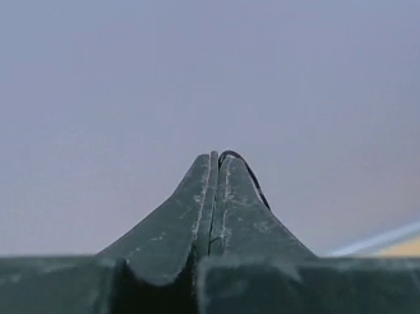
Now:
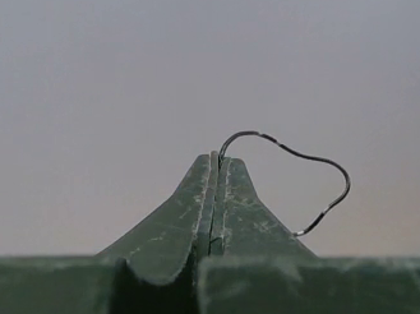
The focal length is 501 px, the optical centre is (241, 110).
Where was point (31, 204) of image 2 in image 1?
[28, 172]
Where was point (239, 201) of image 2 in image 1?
on the gripper
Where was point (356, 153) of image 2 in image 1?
[371, 120]
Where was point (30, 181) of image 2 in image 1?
[26, 149]
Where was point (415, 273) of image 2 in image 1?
on the gripper
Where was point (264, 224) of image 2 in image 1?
on the gripper
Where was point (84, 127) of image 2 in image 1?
[82, 93]
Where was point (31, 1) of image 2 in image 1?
out of view
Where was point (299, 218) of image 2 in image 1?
[307, 185]
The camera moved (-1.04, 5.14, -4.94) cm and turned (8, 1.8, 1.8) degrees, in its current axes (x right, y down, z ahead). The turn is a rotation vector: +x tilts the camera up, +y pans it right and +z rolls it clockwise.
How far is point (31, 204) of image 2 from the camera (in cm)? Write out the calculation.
Same point in image 1: (28, 172)
Lens distortion: small
With the camera's turn undone = (28, 172) rotated by (-8, -1.8, -1.8) degrees = (6, 253)
Shift in y = 253 - 204 = 49 px
Pixels from centre = 253 - 110 = 143 px
Depth = (focal length * move down - pixels from centre * move ahead) / shift = (501 * 5.14 - 143 * (-4.94)) / 49 = (2575.14 - (-706.42)) / 49 = 3281.56 / 49 = 67.0 cm
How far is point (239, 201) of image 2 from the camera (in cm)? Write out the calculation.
Same point in image 1: it moves with the camera, so can't triangulate
Depth by eye: about 10.5 cm
